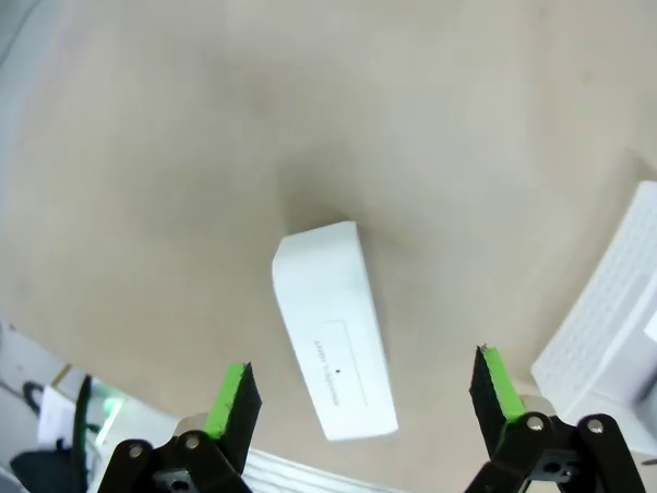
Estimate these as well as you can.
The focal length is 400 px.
The range from the camera to the spot at pixel (163, 151) is 24.8 cm.
Along the camera's viewing axis, the box at (336, 328) is 20.8 cm out.
Of the pair the spot at pixel (526, 440) and the basket at (625, 308), the one farther out is the basket at (625, 308).
Measured point to point, the basket at (625, 308) and the box at (336, 328) are 20.9 cm apart.
Measured from the camera, the spot at pixel (170, 359) sits behind the spot at pixel (95, 182) by 4.6 cm.
Going straight from the spot at pixel (526, 440) to the spot at pixel (95, 182) covers 29.4 cm.
Measured from the camera, the spot at pixel (219, 139) is 24.6 cm away.
